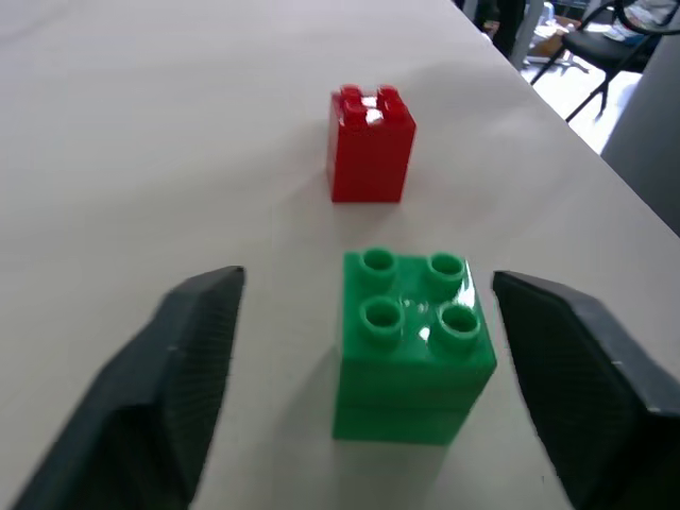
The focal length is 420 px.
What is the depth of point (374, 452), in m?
0.105
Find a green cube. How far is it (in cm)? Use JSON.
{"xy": [414, 341], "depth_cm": 8.8}
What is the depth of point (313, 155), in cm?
20.8
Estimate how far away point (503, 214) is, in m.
0.180
